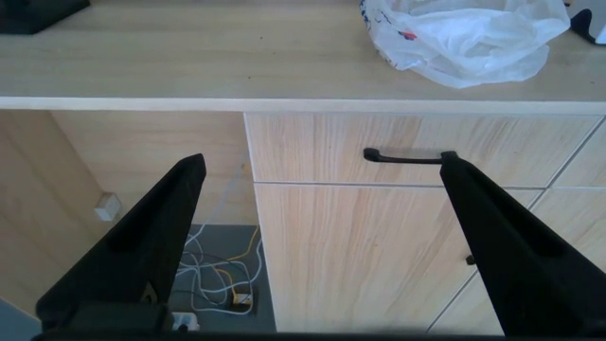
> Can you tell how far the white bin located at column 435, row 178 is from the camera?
No white bin in view, so I can't say.
> distance from camera to the drawers located at column 398, row 142?
40.9 cm
